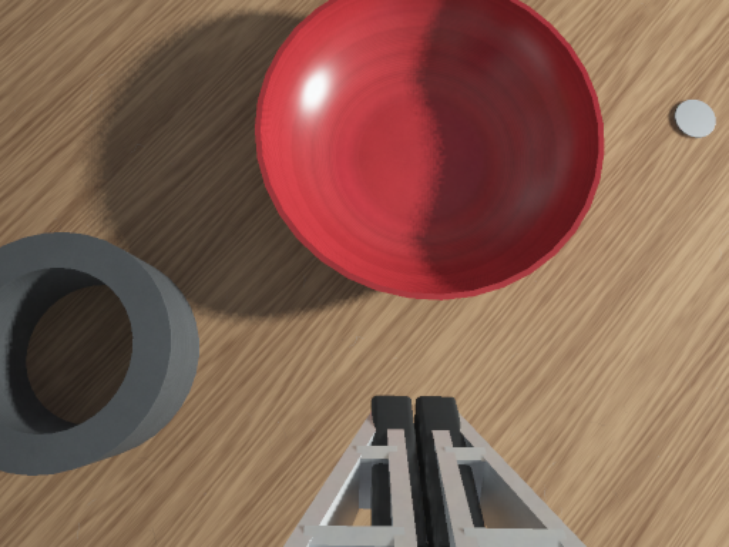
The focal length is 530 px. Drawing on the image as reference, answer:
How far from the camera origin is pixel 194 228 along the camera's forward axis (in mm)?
306

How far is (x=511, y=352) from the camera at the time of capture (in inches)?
11.75

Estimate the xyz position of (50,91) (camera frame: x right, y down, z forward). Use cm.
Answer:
(-18.9, -10.9, 32.0)

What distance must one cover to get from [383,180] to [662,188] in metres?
0.17

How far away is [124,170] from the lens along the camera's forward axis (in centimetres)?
31.2

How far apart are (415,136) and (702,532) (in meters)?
0.27

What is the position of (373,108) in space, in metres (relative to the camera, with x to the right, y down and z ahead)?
(0.006, -0.099, 0.320)

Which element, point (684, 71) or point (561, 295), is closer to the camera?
point (561, 295)

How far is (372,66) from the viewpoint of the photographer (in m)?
0.32

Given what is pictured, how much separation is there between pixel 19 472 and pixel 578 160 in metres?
0.31

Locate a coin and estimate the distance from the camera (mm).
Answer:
(694, 118), 328 mm

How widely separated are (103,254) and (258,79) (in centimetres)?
14.5

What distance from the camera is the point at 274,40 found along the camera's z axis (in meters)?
0.33

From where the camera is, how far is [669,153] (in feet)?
1.07

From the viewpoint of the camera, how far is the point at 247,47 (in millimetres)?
330

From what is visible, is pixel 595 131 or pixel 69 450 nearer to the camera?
pixel 69 450

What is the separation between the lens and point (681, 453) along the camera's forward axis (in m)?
0.29

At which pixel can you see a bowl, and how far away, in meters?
(429, 143), 0.317 meters

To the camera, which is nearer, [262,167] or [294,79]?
[262,167]
